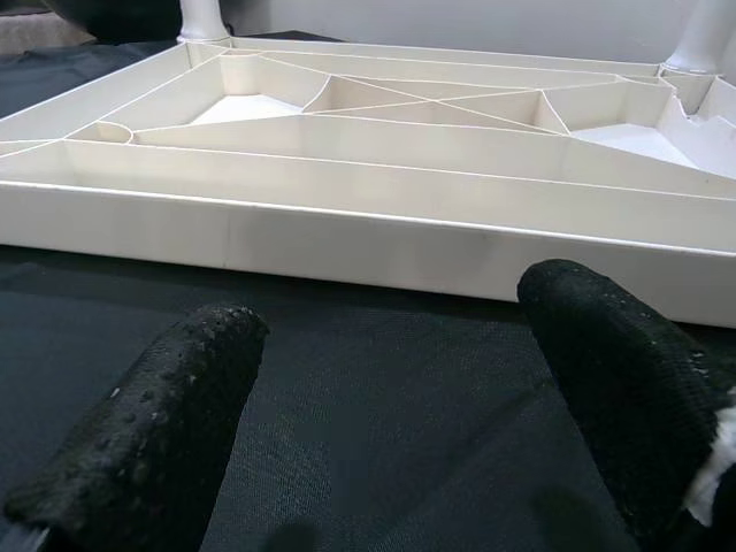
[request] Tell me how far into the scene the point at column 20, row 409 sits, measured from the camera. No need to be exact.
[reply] 16 centimeters.
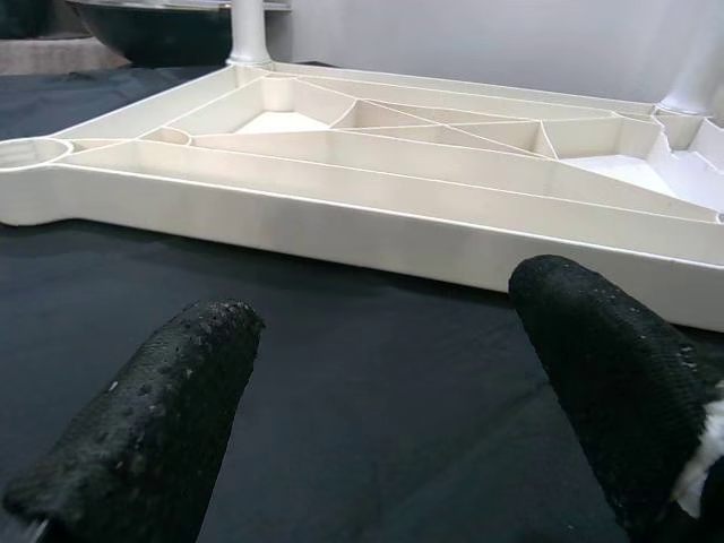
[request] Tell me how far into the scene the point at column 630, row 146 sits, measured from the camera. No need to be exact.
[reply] 45 centimeters.
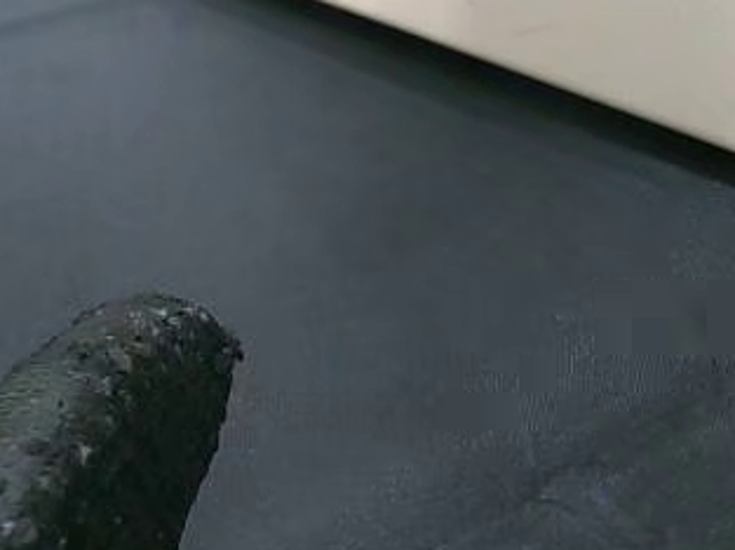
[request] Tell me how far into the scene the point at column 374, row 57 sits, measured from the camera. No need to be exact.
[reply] 25 centimeters.
